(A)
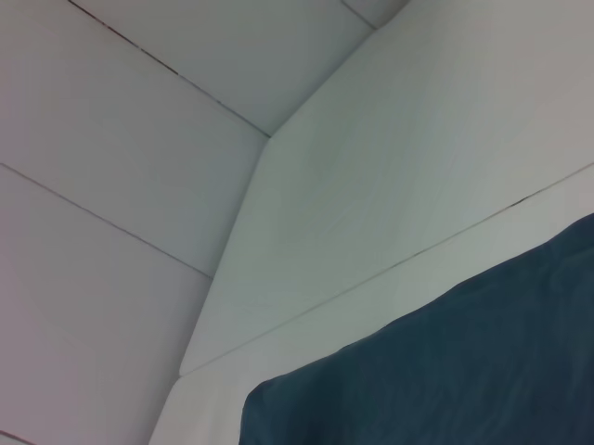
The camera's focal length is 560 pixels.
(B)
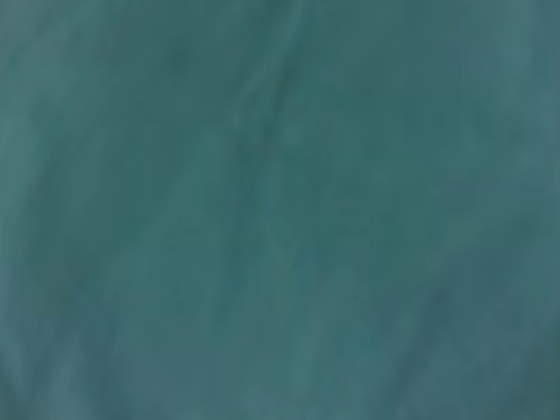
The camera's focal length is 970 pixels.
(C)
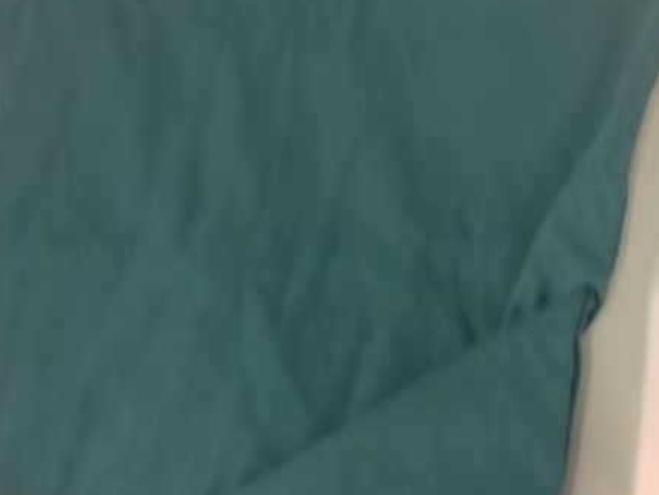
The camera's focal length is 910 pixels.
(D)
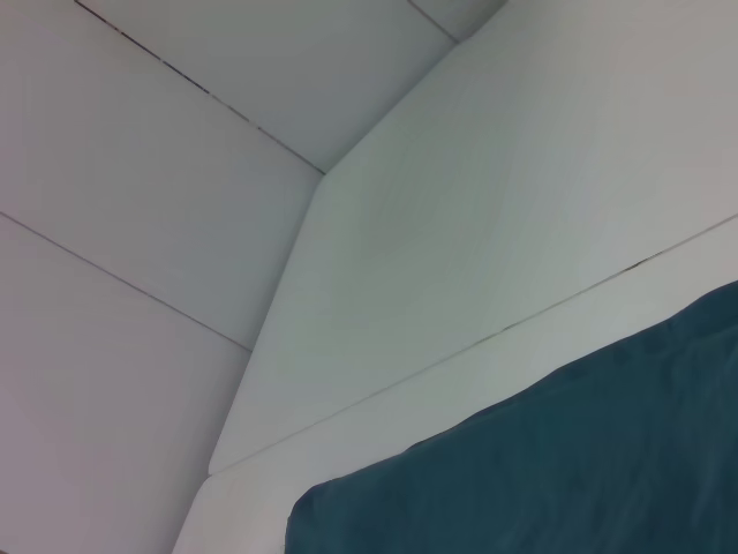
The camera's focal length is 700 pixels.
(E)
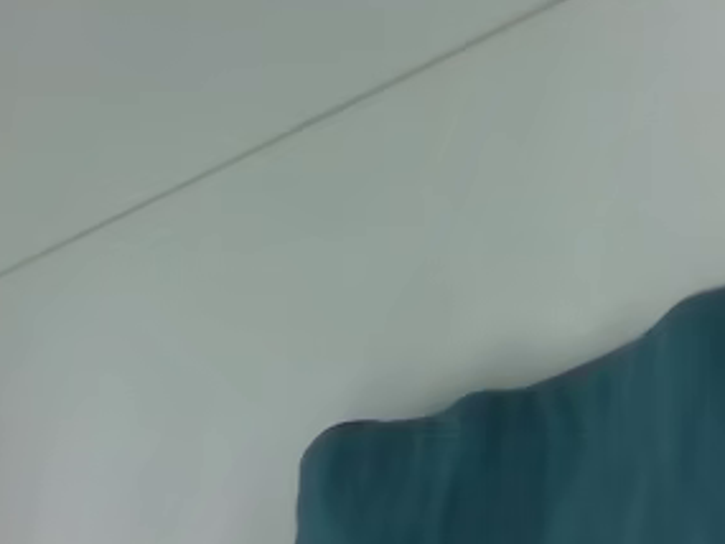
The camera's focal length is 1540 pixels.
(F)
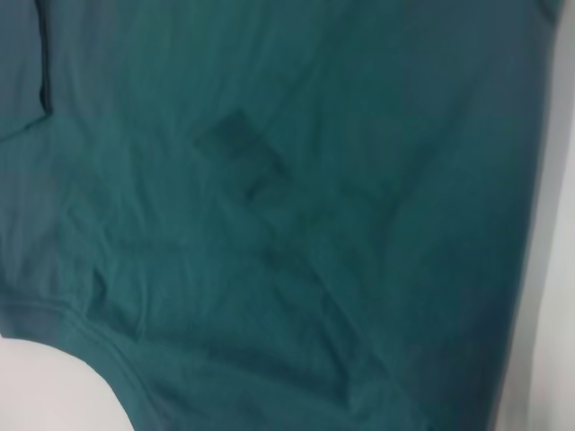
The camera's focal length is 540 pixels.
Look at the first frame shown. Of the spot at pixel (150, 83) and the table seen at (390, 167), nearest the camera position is the table seen at (390, 167).
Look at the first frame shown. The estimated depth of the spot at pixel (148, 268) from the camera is 40.6 inches.
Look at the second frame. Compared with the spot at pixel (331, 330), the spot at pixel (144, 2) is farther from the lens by 2.2 inches.
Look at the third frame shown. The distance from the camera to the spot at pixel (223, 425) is 10.9 inches.
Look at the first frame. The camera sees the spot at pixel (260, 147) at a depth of 50.8 inches.
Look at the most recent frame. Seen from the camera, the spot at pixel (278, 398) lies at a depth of 10.0 inches.
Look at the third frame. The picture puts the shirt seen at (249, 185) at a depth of 11.8 inches.
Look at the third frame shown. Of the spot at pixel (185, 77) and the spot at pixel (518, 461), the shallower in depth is the spot at pixel (518, 461).
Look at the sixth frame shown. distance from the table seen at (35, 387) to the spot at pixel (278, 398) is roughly 7.5 inches
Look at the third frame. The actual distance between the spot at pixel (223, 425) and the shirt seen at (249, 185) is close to 3.0 inches.
